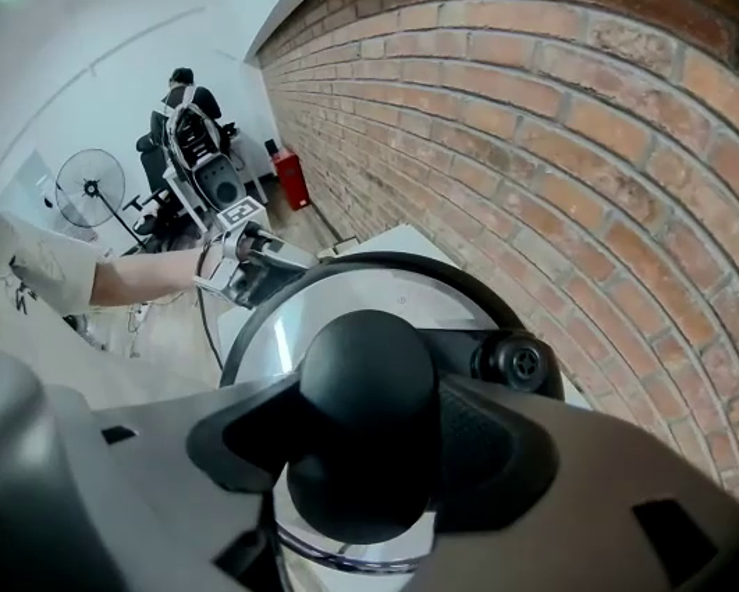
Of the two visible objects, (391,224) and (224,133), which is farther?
(224,133)

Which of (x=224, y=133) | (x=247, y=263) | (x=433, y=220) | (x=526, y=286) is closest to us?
(x=247, y=263)

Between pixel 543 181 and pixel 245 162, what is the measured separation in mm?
2433

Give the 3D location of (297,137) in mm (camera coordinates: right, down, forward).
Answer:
(-544, -1173, 1269)

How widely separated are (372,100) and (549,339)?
74.9cm

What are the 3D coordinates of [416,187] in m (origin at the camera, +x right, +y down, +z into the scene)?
(0.129, -0.290, 0.514)

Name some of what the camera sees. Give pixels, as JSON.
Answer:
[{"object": "lid", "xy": [269, 341]}]

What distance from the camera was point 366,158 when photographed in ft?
2.127

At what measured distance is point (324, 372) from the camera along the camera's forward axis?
3.82 inches

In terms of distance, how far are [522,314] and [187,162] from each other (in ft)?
6.487

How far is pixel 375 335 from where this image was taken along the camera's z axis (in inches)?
3.98

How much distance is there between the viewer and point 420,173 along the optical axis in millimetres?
471

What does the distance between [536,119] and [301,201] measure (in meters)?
1.949

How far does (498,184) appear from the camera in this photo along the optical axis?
12.27 inches

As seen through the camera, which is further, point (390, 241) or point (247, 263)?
point (390, 241)

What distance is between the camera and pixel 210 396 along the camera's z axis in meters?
0.069

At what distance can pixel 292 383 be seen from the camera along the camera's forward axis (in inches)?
3.73

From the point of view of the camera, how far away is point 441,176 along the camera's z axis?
42.0 cm
